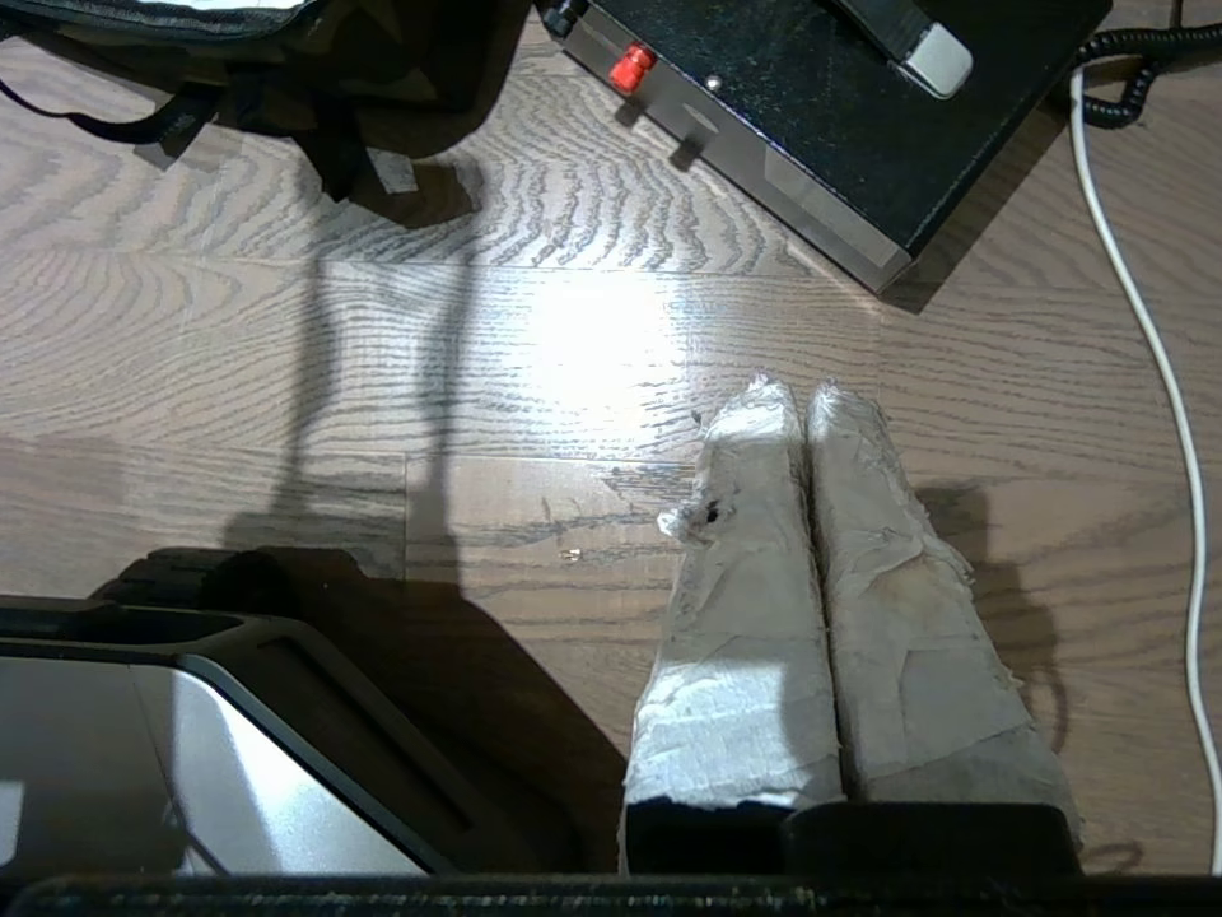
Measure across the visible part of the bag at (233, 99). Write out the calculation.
Physical size ≈ 33.5 cm
Endpoints: (13, 99), (491, 99)
Apparent size = 491 − 13 = 478 px
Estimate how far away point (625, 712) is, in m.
0.585
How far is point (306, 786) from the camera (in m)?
0.359
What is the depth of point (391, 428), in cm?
57.7
